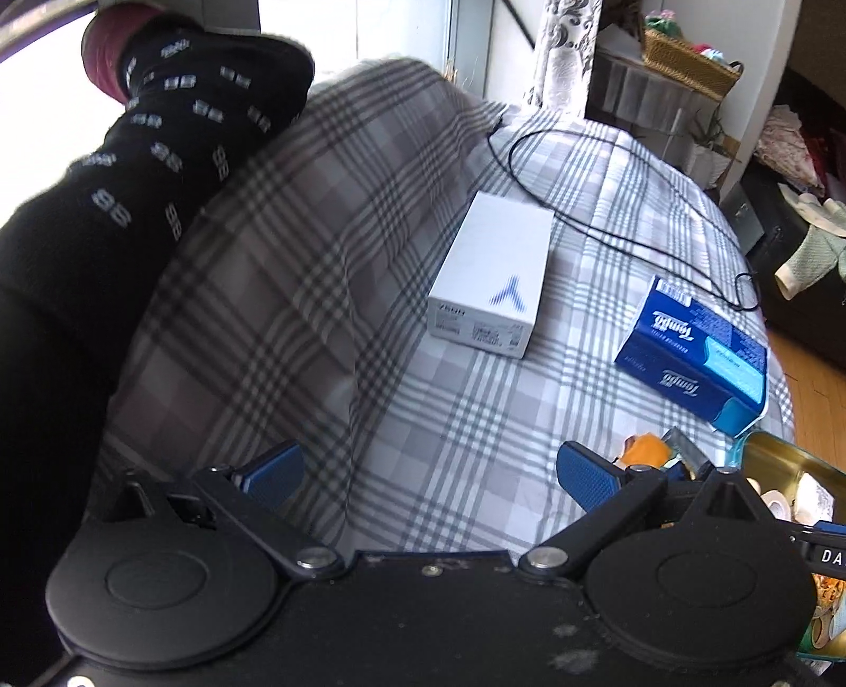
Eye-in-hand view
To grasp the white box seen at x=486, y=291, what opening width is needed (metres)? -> Maybe 0.091m.
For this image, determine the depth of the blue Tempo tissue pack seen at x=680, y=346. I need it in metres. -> I'd say 0.298m.
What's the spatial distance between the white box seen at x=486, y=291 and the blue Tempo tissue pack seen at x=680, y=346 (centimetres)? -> I'd say 18.1cm.
